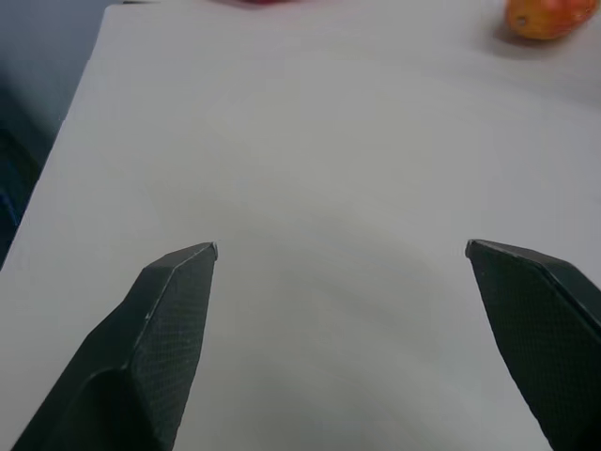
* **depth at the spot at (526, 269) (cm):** 8
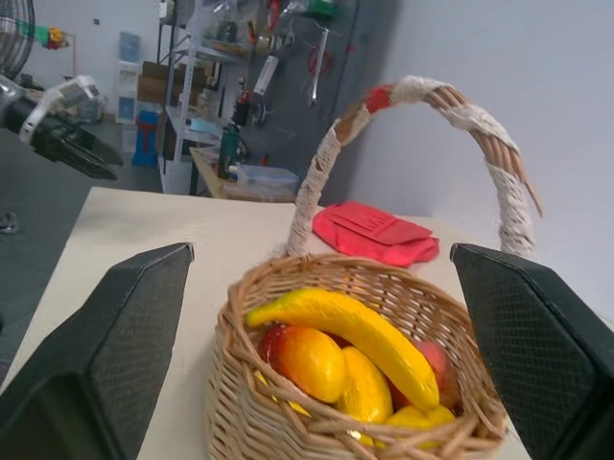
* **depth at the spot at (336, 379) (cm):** 25
